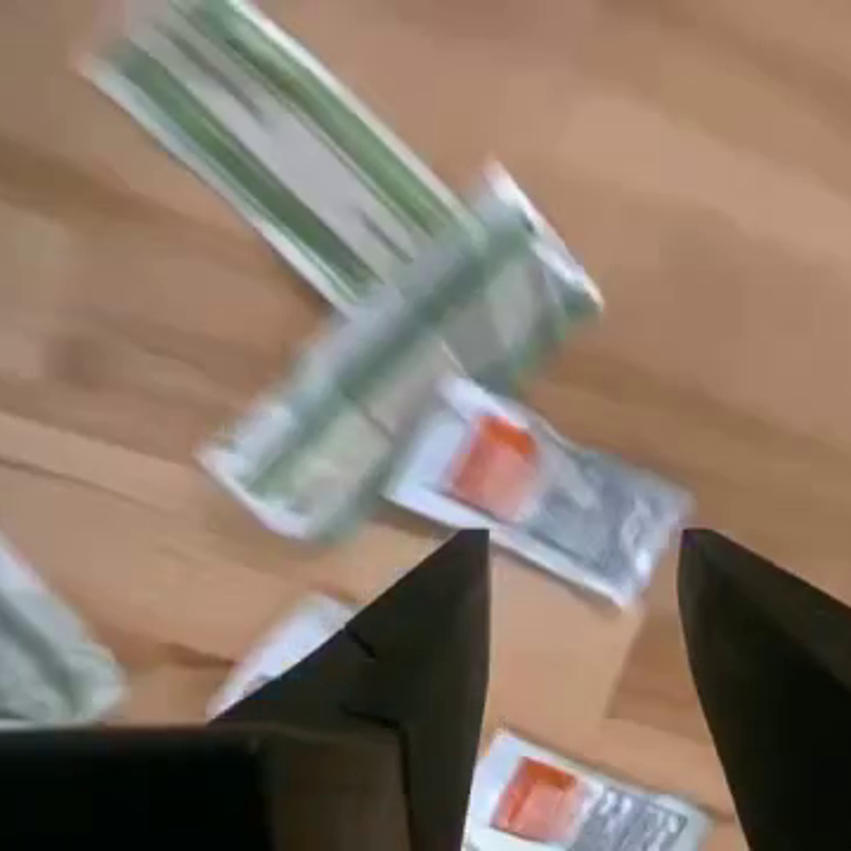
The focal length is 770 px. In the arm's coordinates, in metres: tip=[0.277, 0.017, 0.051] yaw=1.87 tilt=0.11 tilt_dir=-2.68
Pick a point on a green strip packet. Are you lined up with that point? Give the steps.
Green strip packet: pixel (490, 299)
Spot straight below the gripper: (576, 435)
Error right in the picture: about -0.019 m
Error up in the picture: about 0.031 m
Picture right, in the arm's axes = (cos(yaw), sin(yaw)) = (cos(1.87), sin(1.87)) = (-0.295, 0.956)
Picture up, in the arm's axes = (-sin(yaw), cos(yaw)) = (-0.956, -0.295)
Move = error right * picture right + error up * picture up = -0.019 * (-0.295, 0.956) + 0.031 * (-0.956, -0.295) = (-0.024, -0.027) m
Target = tip + move = (0.277, 0.017) + (-0.024, -0.027) = (0.253, -0.010) m
Distance to move = sqrt((-0.024)^2 + (-0.027)^2) = 0.036 m
Lined up (within 0.02 m)? 0.036 >= 0.02, so no
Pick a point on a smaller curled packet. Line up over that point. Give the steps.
Smaller curled packet: pixel (585, 511)
Spot straight below the gripper: (576, 435)
Error right in the picture: about 0.003 m
Error up in the picture: about -0.019 m
Picture right, in the arm's axes = (cos(yaw), sin(yaw)) = (cos(1.87), sin(1.87)) = (-0.295, 0.956)
Picture up, in the arm's axes = (-sin(yaw), cos(yaw)) = (-0.956, -0.295)
Move = error right * picture right + error up * picture up = 0.003 * (-0.295, 0.956) + (-0.019) * (-0.956, -0.295) = (0.017, 0.008) m
Target = tip + move = (0.277, 0.017) + (0.017, 0.008) = (0.294, 0.025) m
Distance to move = sqrt(0.017^2 + 0.008^2) = 0.019 m
Lined up already (within 0.02 m)? 0.019 < 0.02, so yes
